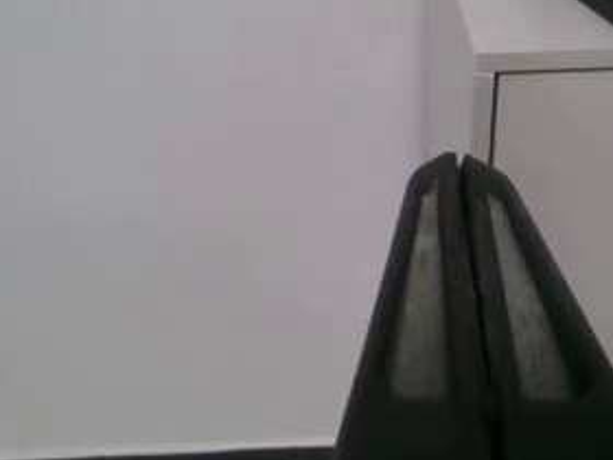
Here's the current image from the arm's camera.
Query: distance from camera to point column 97, row 404? No need to be exact.
Result: About 909 mm from the camera.
Query: distance from camera to point column 539, row 49? No need to be exact.
Result: About 307 mm from the camera.
Query: distance from camera to point column 609, row 235? No need to be exact.
Result: About 370 mm from the camera.
Query: distance from camera to point column 570, row 110? No need to be exact.
Result: About 323 mm from the camera.
Query: distance from camera to point column 316, row 309? No need to be exact.
Result: About 798 mm from the camera.
Query: distance from camera to point column 557, row 1? No need to be exact.
Result: About 348 mm from the camera.
